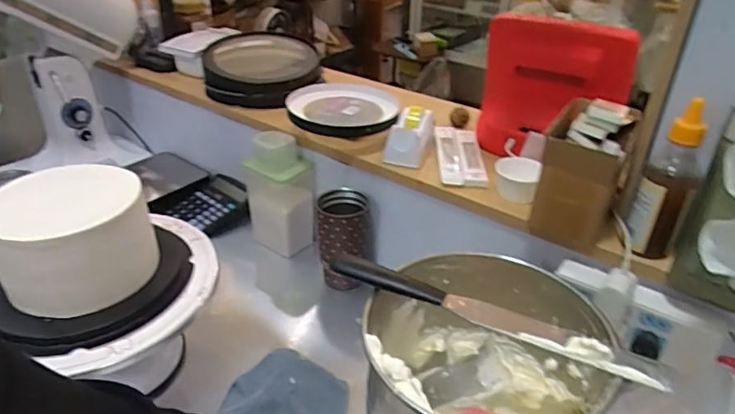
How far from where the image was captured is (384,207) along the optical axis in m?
0.81

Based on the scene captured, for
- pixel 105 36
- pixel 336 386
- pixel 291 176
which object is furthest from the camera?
pixel 105 36

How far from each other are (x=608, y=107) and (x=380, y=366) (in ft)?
1.32

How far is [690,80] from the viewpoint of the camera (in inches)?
21.81

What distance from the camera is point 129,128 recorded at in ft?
4.11

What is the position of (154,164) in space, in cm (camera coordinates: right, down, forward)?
(-48.2, -9.6, 117.9)

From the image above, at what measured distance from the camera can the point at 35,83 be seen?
43.54 inches

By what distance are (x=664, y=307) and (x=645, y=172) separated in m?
0.15

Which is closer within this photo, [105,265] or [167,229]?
[105,265]

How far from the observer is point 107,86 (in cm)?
119.3

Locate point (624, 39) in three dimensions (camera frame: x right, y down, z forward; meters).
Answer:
(0.331, -0.215, 0.672)

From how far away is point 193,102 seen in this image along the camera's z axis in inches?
42.61

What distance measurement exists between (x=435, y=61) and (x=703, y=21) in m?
2.11

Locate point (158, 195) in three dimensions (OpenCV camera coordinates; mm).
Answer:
(-414, -23, 1037)

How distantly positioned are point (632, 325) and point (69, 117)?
111.5 cm

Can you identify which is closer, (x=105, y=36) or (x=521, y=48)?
(x=521, y=48)

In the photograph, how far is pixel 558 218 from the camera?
0.62 m

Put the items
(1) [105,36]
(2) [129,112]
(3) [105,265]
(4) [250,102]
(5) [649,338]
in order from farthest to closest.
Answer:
1. (2) [129,112]
2. (1) [105,36]
3. (4) [250,102]
4. (5) [649,338]
5. (3) [105,265]

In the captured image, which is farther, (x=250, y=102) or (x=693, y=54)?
(x=250, y=102)

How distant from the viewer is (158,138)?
4.007 ft

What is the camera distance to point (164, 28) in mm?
1309

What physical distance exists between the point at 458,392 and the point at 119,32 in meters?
1.09

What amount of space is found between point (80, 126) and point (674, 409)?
117.3 centimetres
